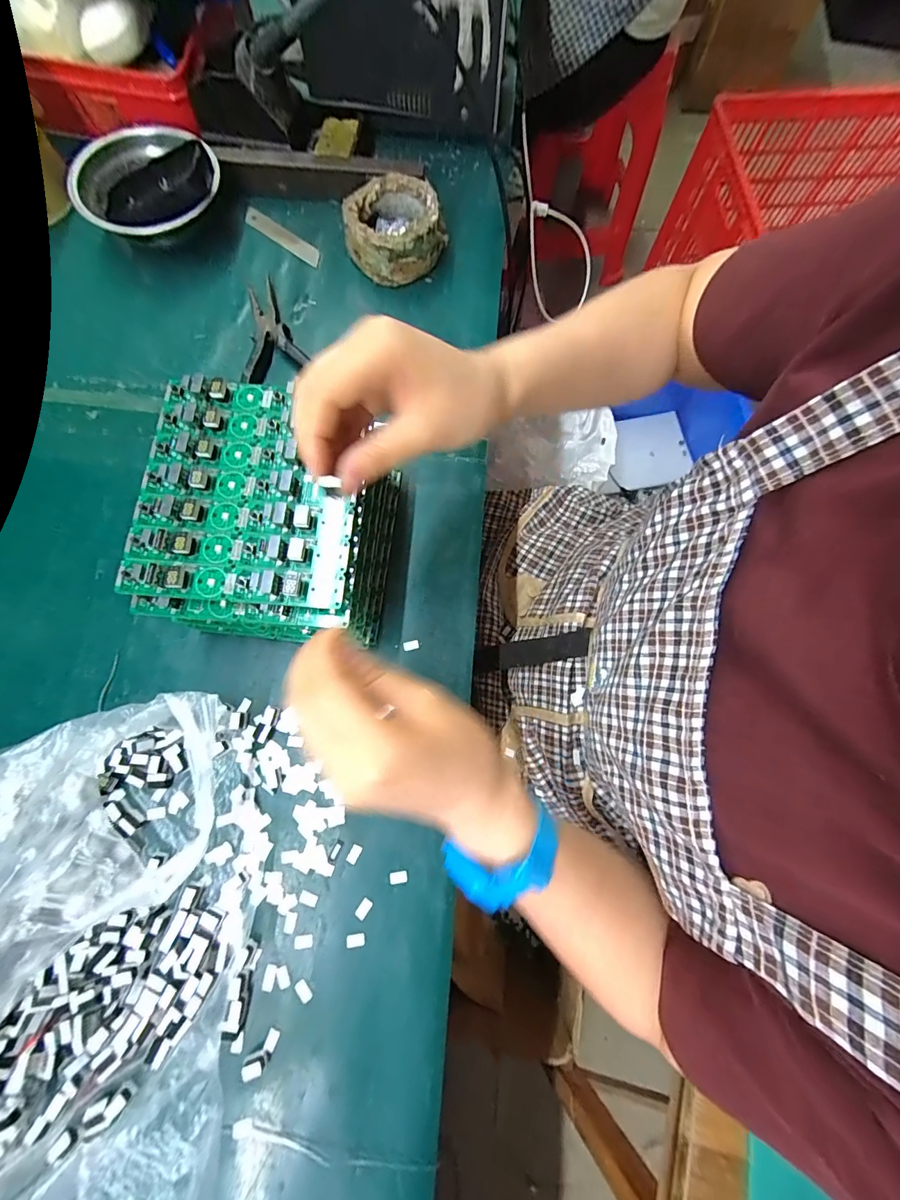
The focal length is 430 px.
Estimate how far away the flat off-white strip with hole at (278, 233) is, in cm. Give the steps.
Edges: (245, 213), (319, 261)
Physical span ≈ 8.7 cm
Span in the image = √((319 - 245)² + (261 - 213)²) = 88 px
Distance = focal length × physical span / span in the image = 430 × 8.7 / 88 = 42.5 cm
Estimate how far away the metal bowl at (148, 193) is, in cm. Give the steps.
Edges: (66, 183), (220, 183)
Physical span ≈ 14.4 cm
Span in the image = 220 - 66 = 154 px
Distance = focal length × physical span / span in the image = 430 × 14.4 / 154 = 40.2 cm
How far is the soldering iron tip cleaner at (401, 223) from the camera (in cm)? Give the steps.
Edges: (394, 172), (394, 287)
Physical span ≈ 10.8 cm
Span in the image = 287 - 172 = 115 px
Distance = focal length × physical span / span in the image = 430 × 10.8 / 115 = 40.4 cm
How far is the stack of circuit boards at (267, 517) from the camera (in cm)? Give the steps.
Edges: (141, 485), (394, 543)
Physical span ≈ 18.4 cm
Span in the image = √((394 - 141)² + (543 - 485)²) = 260 px
Distance = focal length × physical span / span in the image = 430 × 18.4 / 260 = 30.4 cm
